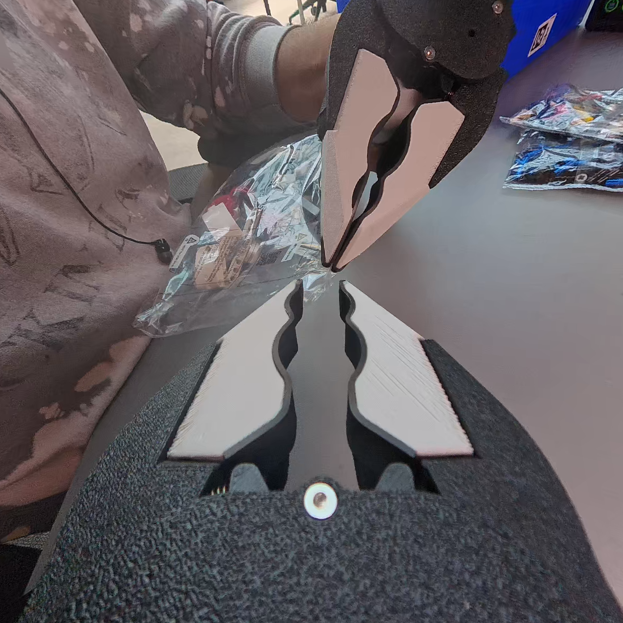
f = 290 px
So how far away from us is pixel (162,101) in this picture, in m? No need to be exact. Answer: 0.34 m
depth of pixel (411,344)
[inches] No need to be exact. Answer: 4 in
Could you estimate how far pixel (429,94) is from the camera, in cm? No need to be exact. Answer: 16 cm
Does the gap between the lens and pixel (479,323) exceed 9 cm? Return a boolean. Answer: true
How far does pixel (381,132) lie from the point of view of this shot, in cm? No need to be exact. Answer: 18 cm
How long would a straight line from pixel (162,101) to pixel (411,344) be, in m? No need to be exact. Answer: 0.40 m
